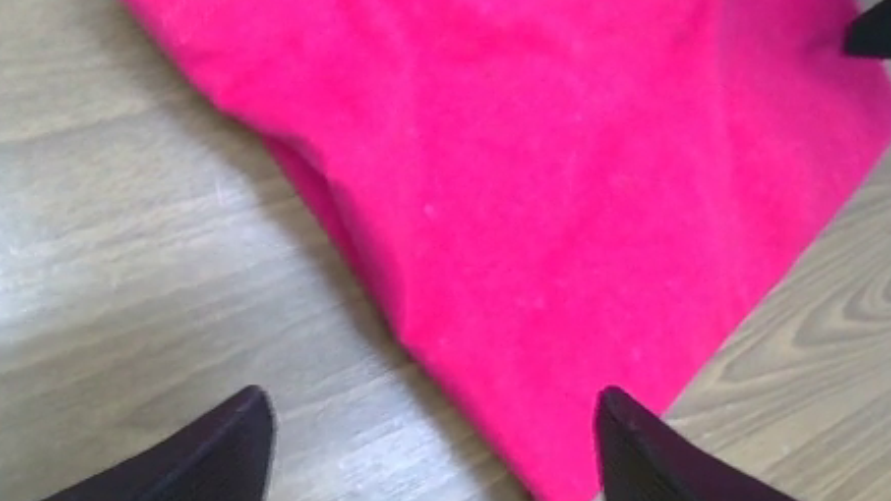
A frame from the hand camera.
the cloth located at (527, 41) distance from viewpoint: 10.5 inches
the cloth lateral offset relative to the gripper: 1.1 inches to the right
